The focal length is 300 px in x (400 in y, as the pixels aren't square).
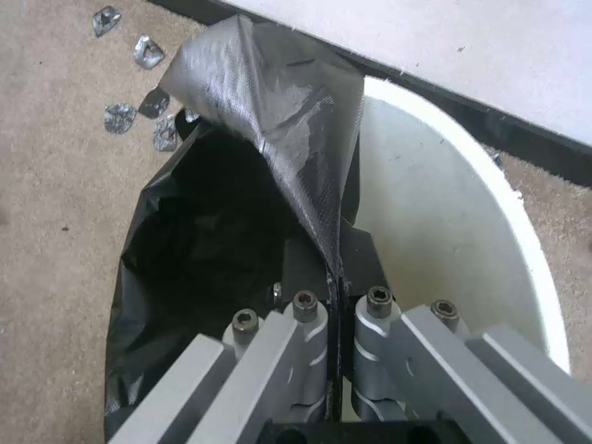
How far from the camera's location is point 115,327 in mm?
172

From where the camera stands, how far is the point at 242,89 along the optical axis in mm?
137

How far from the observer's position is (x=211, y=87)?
0.143m

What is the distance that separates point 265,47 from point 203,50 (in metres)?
0.031

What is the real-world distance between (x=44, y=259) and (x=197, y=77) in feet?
1.616

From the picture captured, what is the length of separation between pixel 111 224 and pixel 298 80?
0.476m

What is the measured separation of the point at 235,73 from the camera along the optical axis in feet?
0.459

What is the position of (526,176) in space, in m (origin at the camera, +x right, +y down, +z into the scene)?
(0.369, -0.055, 0.473)

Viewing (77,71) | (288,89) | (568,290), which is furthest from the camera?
(77,71)

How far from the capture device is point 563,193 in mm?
463

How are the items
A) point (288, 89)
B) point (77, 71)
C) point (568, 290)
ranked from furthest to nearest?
point (77, 71)
point (568, 290)
point (288, 89)

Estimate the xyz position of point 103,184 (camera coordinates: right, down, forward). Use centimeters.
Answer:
(-34.2, -5.0, 52.2)

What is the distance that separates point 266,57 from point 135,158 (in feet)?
1.567

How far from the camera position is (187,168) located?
0.659 feet

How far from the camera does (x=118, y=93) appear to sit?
1.898ft

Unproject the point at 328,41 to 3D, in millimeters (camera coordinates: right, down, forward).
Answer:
(54, -232, 508)

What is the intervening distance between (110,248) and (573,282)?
2.329 feet

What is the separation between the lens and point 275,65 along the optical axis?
5.76 inches

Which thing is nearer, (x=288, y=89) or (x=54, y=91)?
(x=288, y=89)

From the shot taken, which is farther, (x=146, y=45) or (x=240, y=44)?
(x=146, y=45)

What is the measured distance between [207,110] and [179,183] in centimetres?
7.0

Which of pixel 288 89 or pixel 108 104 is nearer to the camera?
pixel 288 89

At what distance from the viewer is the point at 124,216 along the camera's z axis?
19.74 inches
